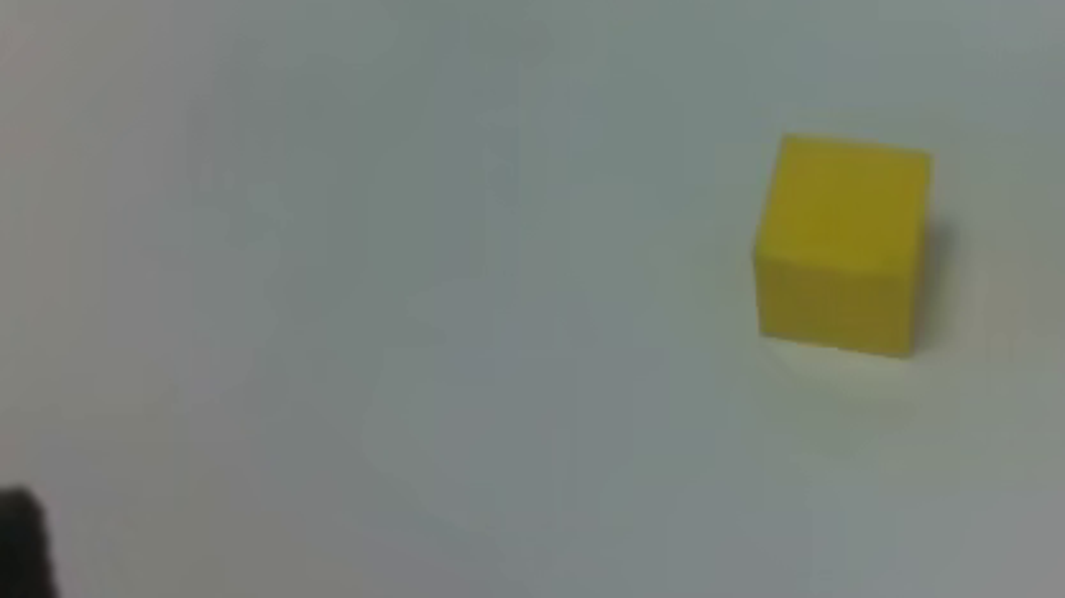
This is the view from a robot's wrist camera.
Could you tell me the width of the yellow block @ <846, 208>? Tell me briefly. Looks like 0.040m.
